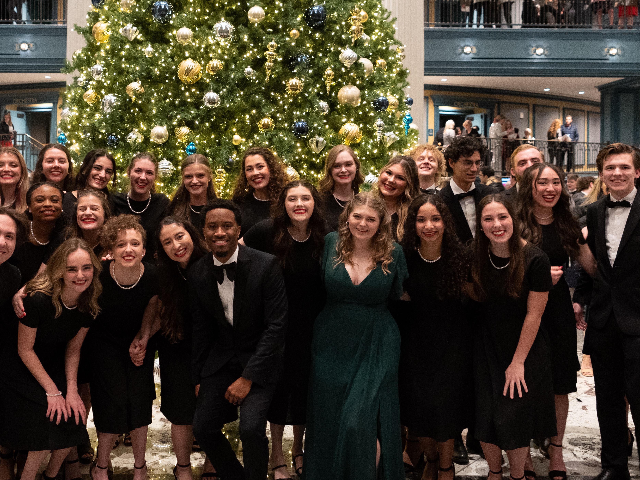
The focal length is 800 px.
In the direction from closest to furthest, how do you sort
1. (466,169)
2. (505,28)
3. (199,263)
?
1. (199,263)
2. (466,169)
3. (505,28)

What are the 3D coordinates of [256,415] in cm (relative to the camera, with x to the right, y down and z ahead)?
(-28, 75, 337)

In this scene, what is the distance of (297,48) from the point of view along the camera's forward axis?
6.18 meters

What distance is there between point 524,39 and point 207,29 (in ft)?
46.4

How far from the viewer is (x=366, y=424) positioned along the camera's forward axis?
347 cm

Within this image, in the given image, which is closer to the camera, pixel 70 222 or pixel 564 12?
pixel 70 222

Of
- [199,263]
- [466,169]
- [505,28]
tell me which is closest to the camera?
[199,263]

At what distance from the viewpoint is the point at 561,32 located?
1879cm

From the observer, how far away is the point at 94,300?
11.1 ft

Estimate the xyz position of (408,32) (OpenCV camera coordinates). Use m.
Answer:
(1.21, -2.88, 11.32)

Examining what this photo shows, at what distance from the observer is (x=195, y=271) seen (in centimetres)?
348

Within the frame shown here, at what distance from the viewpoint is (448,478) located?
3.76m

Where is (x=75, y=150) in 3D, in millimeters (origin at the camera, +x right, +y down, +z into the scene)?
(-1977, -721, 6311)

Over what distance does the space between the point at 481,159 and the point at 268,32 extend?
103 inches

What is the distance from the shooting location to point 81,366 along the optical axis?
3.62 meters

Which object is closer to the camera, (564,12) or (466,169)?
(466,169)

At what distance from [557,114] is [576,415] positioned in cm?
2246

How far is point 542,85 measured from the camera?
2435 centimetres

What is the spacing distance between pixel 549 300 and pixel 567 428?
1.58 meters

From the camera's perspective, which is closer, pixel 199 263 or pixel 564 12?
pixel 199 263

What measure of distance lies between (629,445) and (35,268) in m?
2.99

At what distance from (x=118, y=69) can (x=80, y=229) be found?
2842 millimetres

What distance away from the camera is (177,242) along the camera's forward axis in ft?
11.4
